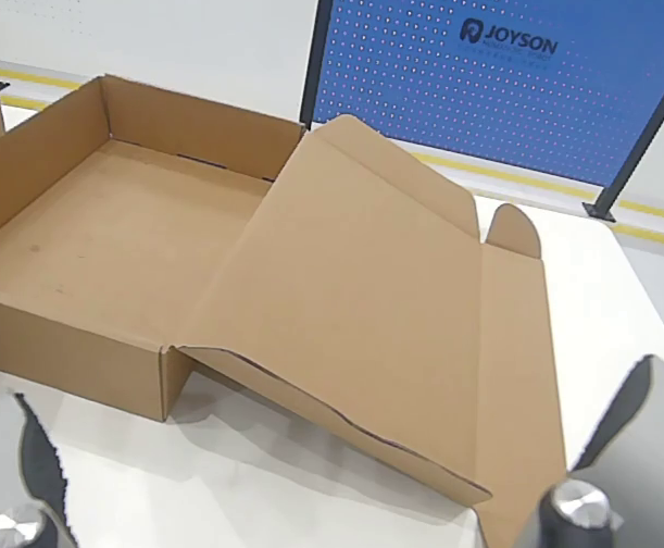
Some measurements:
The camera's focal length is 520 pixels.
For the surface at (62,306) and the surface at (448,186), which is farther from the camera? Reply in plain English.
Comparing how far the surface at (62,306) and the surface at (448,186) are from the camera, the farther is the surface at (448,186).
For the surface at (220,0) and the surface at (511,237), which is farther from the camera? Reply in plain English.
Comparing how far the surface at (220,0) and the surface at (511,237) are from the camera, the farther is the surface at (220,0).
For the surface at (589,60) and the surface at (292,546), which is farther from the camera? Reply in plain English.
Comparing how far the surface at (589,60) and the surface at (292,546) are from the camera, the farther is the surface at (589,60).
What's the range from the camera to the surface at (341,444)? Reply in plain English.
From the lens, the surface at (341,444) is about 324mm away.
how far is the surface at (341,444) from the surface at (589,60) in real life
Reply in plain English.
Between the surface at (589,60) and the surface at (341,444), the distance is 2293mm.
